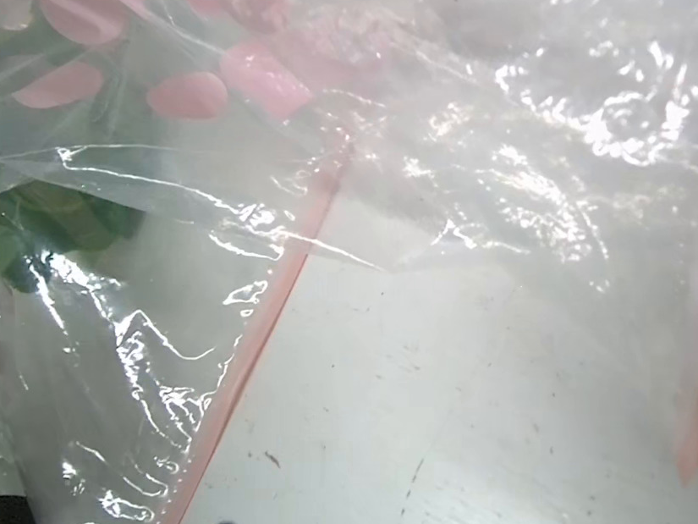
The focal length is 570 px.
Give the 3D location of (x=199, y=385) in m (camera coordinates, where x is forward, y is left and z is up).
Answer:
(0.282, 0.062, -0.051)

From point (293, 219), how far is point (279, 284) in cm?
2.6

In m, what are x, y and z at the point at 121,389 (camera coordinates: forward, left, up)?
(0.324, 0.106, -0.058)

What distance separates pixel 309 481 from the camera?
0.741 feet

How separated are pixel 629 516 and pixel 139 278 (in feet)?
0.86

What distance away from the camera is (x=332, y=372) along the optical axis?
22.7 centimetres

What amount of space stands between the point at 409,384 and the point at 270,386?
0.07m

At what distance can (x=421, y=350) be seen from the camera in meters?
0.20

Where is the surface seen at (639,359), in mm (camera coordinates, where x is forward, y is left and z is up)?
(146, -81, -26)

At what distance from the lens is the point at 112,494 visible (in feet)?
1.03

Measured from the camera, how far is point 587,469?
15.2cm

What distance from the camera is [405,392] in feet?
0.66

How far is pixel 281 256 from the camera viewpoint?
10.17 inches

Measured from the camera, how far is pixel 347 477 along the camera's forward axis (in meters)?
0.21

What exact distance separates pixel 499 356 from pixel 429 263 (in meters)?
0.04

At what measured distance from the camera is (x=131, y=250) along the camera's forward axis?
33.4cm
